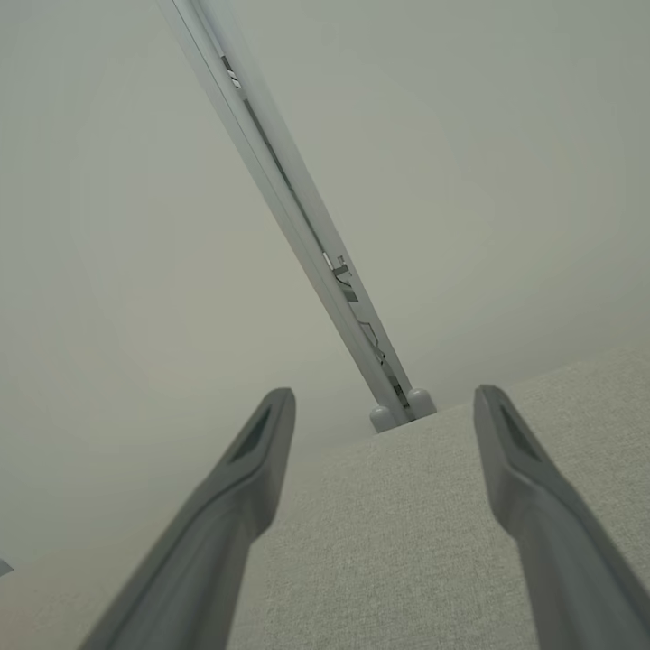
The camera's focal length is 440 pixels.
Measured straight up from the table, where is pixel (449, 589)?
Approx. 0.0 cm.

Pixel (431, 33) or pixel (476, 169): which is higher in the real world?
Pixel (431, 33).

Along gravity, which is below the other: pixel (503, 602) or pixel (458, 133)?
Pixel (503, 602).

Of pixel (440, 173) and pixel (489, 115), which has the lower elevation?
Pixel (440, 173).

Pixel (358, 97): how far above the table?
Approx. 32.7 cm.

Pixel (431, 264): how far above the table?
Approx. 8.2 cm.

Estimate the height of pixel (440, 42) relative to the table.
Approx. 34.3 cm.

